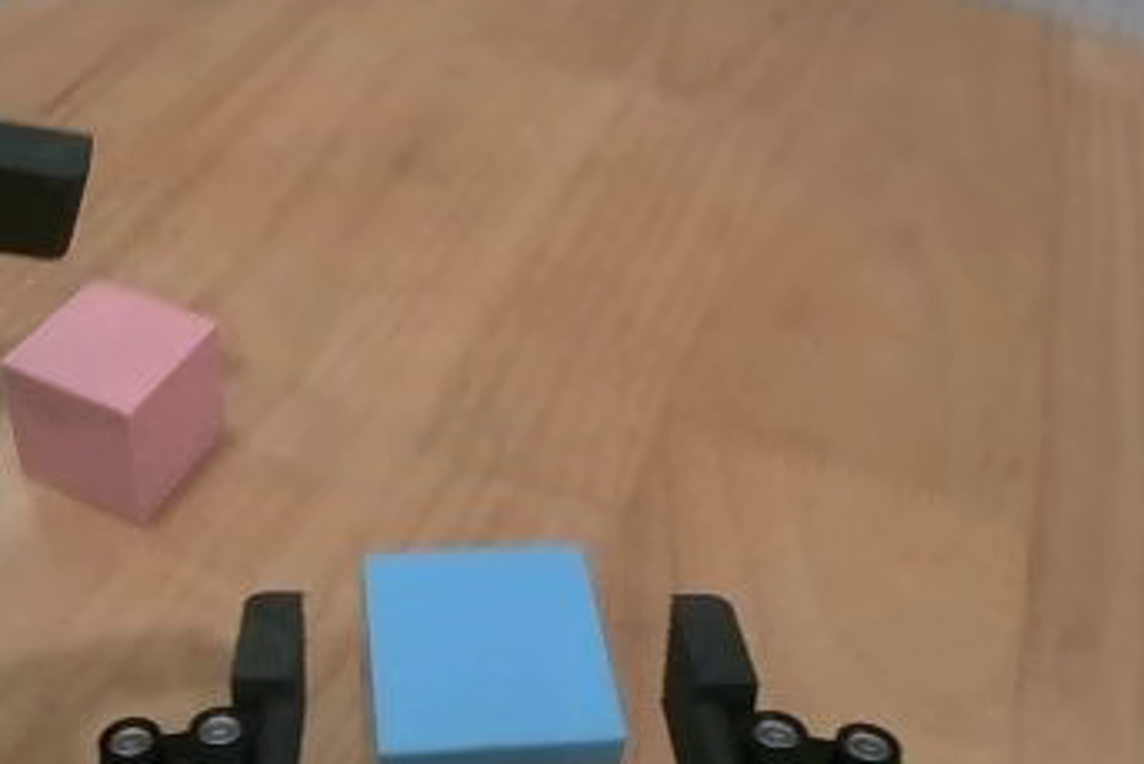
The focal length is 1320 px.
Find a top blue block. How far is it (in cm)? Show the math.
Location: (488, 698)
Endpoints: (371, 724), (621, 712)
Size in pixels = √((621 - 371)² + (724 - 712)²) = 250 px
True size ≈ 3.0 cm
Distance from the camera = focal length × true size / size in pixels = 1320 × 3.0 / 250 = 15.8 cm
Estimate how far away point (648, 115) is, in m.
0.382
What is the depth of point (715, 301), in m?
0.316
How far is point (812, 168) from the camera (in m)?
0.362
